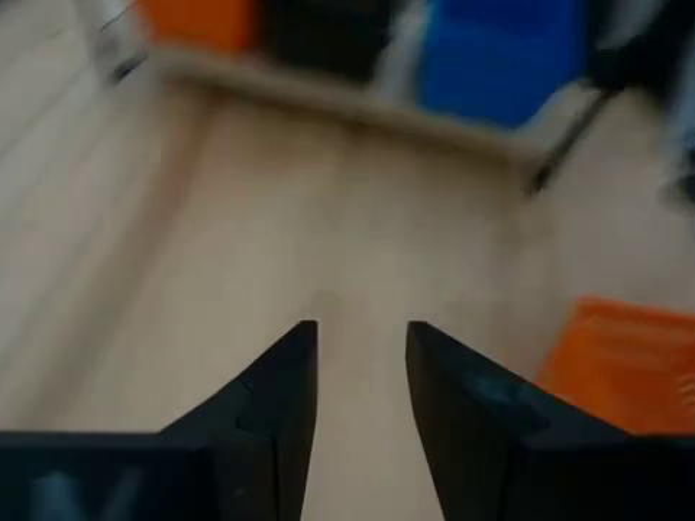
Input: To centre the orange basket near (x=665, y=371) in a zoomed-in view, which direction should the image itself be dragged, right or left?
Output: left
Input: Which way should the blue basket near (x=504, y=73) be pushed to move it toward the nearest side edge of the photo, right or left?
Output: right
